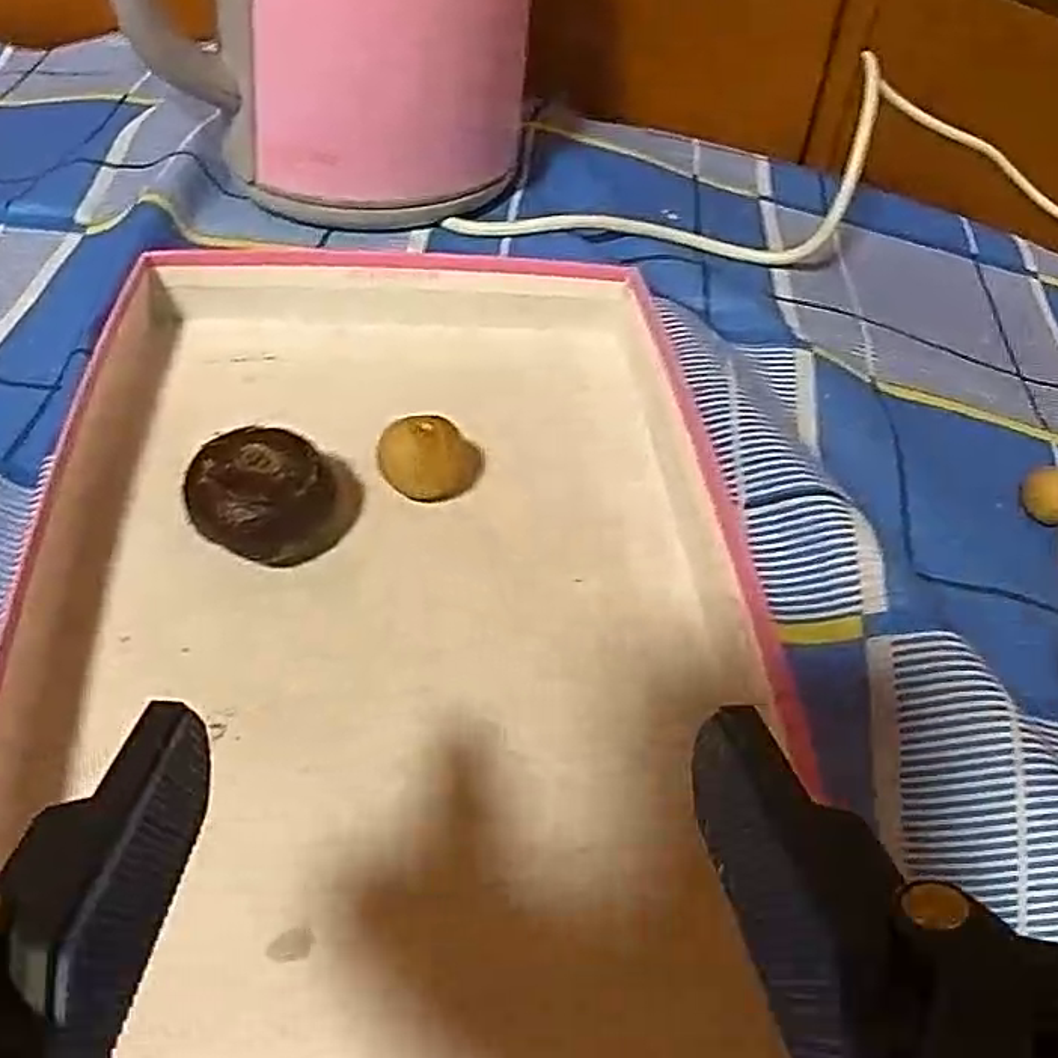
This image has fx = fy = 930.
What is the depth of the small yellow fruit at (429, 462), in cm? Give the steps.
Actual size ≈ 3.0 cm
Edges: (390, 423), (461, 493)
Size in pixels = √((461 − 390)² + (493 − 423)²) = 100 px
Depth = focal length × actual size ÷ size in pixels = 930 × 3.0 ÷ 100 = 27.9 cm
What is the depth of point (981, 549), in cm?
29.4
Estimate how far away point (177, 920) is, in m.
0.181
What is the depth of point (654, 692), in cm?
23.7
